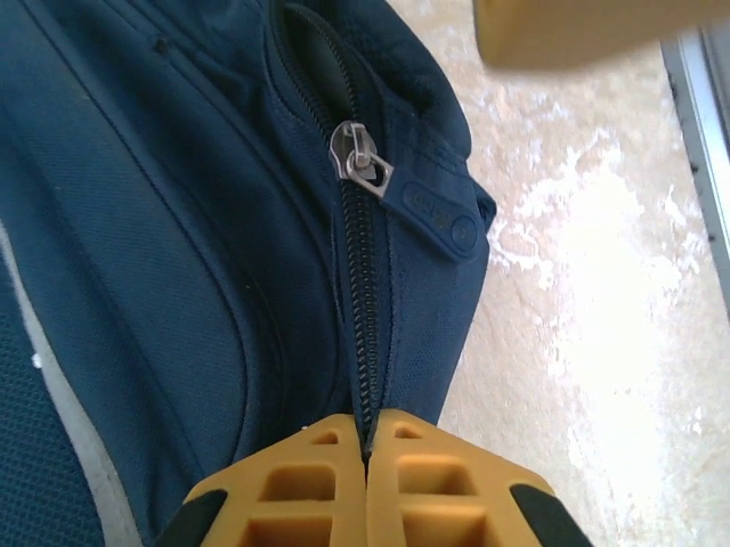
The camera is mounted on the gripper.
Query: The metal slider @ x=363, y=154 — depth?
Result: approximately 87 mm
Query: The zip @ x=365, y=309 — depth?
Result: approximately 85 mm
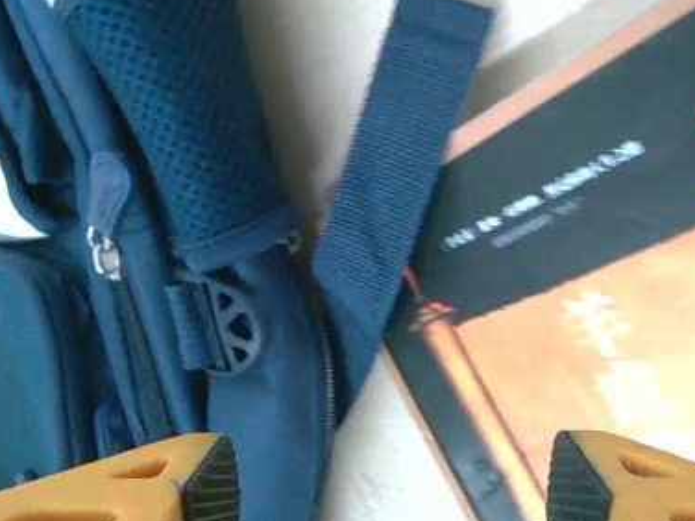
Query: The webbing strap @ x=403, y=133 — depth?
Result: approximately 174 mm
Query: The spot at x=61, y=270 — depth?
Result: approximately 245 mm
